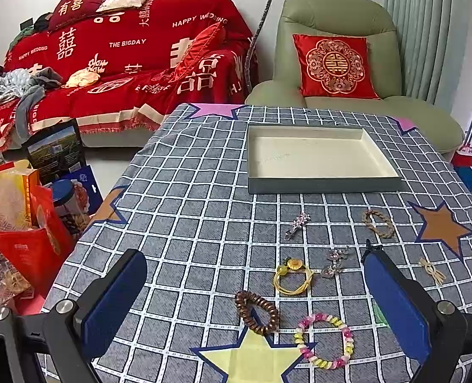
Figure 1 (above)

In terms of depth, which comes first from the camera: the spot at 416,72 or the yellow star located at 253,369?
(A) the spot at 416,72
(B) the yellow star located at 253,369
(B)
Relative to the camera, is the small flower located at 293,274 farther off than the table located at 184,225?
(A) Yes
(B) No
(B)
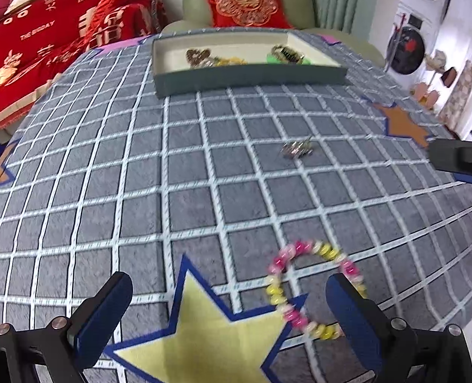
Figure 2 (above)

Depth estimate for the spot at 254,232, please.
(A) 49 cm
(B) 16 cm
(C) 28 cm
(B)
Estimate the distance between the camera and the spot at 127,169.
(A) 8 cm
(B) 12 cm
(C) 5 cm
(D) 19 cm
(D)
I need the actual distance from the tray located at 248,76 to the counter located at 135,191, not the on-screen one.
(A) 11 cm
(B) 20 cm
(B)
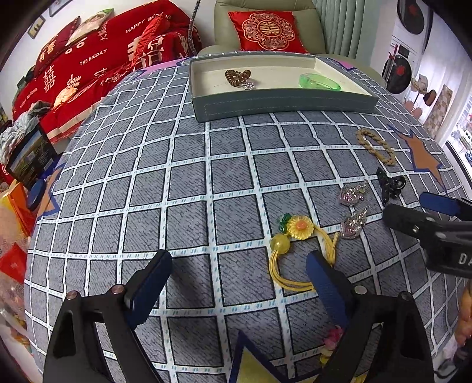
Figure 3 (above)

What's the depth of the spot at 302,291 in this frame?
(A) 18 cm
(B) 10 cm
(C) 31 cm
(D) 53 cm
(B)
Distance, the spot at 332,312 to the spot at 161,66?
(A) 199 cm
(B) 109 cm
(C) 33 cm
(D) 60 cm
(D)
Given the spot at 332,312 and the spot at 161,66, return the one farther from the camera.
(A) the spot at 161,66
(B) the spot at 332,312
(A)
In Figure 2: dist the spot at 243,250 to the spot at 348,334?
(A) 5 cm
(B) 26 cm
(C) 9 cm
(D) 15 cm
(C)
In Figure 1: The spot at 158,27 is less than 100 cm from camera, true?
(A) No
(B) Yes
(A)
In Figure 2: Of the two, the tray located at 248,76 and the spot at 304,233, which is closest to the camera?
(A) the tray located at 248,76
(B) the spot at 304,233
(B)
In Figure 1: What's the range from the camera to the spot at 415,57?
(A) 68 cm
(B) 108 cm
(B)
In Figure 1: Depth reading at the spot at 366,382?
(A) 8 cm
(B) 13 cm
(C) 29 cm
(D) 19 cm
(D)
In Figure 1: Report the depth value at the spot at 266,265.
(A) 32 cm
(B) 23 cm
(A)
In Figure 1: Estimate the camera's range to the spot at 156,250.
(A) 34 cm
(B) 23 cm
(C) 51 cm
(A)
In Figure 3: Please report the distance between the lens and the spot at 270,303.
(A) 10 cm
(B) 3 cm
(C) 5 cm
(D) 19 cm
(A)
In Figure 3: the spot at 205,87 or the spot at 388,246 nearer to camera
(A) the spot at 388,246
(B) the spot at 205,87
(A)
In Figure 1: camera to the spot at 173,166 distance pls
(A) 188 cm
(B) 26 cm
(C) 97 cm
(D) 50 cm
(D)
